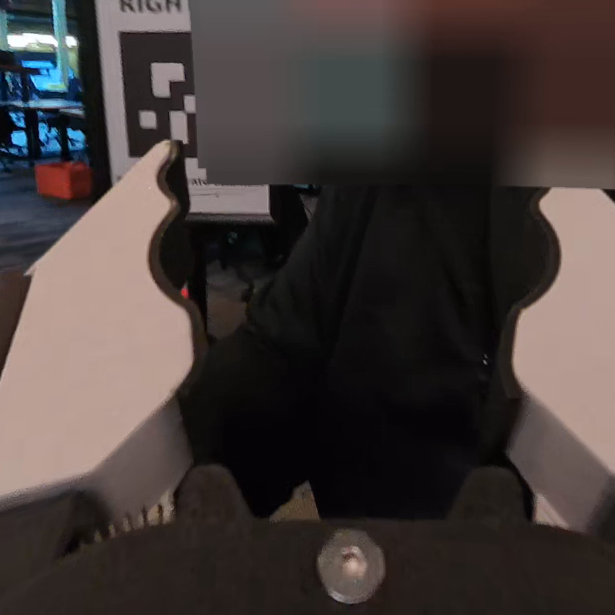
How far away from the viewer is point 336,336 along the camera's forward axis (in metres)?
0.399

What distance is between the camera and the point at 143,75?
2.010ft

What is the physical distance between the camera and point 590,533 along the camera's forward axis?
69 mm

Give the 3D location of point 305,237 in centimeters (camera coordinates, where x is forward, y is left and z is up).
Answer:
(40.9, 0.0, 5.9)

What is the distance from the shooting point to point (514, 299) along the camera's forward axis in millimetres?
284

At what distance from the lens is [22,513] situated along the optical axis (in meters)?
0.066

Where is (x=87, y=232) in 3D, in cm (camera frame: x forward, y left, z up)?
(10.0, 3.9, 1.5)

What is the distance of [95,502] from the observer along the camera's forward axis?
0.229 ft

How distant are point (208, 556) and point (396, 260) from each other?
0.290 m

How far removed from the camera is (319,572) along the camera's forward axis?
56 millimetres

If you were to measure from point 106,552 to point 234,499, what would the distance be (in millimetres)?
13

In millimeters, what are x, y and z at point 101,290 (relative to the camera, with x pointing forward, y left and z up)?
(89, 32, 5)

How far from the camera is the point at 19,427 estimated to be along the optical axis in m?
0.073

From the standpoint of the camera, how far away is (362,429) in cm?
37.1
